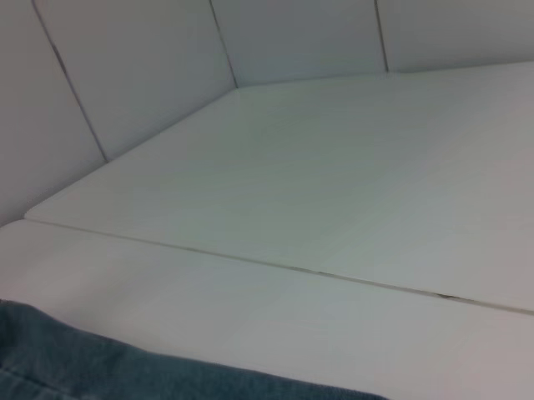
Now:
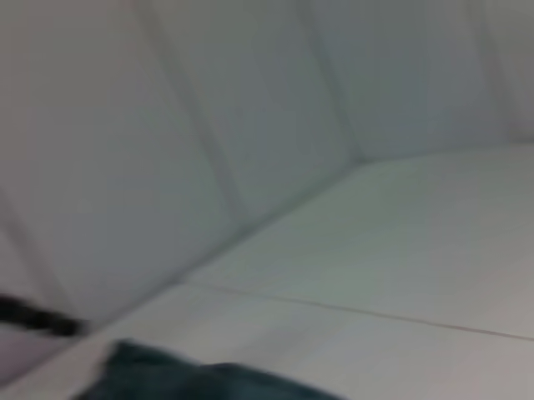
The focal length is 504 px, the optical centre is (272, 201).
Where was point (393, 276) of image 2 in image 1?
[231, 210]
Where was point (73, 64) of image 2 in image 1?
out of view
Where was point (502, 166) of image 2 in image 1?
[347, 94]
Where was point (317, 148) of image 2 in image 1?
[163, 66]
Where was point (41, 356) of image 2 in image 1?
out of view
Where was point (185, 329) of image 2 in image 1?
out of view
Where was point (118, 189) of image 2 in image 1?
out of view
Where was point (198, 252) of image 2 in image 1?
[20, 183]
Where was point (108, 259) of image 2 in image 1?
out of view
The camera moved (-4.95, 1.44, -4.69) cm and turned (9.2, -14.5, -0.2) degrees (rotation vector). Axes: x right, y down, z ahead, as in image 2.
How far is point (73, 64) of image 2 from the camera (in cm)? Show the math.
Match in image 1: out of view, so can't triangulate
Depth by eye ≈ 80.9 cm
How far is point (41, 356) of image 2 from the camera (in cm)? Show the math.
Match in image 1: out of view, so can't triangulate
Depth by eye ≈ 78.2 cm
